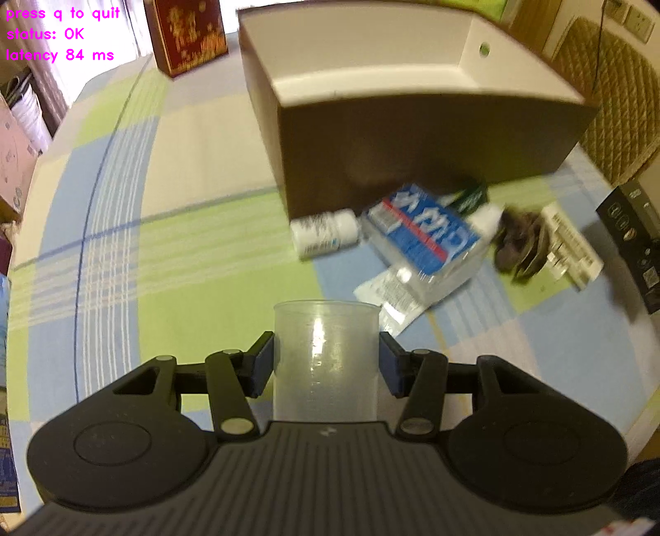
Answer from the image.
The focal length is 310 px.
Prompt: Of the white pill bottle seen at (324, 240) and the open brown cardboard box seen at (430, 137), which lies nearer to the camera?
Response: the open brown cardboard box

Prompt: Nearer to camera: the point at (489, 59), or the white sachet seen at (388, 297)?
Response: the white sachet seen at (388, 297)

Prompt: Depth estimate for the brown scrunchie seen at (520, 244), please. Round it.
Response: 20 cm

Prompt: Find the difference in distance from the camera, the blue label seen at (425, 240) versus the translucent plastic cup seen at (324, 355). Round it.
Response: 8 cm

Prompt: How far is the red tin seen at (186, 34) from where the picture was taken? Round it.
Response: 31 cm

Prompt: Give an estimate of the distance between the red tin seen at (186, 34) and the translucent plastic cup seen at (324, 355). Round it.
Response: 46 cm

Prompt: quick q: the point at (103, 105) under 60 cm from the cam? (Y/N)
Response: Y

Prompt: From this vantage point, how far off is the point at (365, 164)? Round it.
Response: 20 cm

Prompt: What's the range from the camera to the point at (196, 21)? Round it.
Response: 30 cm

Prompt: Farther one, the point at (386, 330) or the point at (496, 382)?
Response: the point at (386, 330)

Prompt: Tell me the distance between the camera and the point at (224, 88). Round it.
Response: 35 cm

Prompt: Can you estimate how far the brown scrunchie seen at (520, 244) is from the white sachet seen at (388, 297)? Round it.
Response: 11 cm

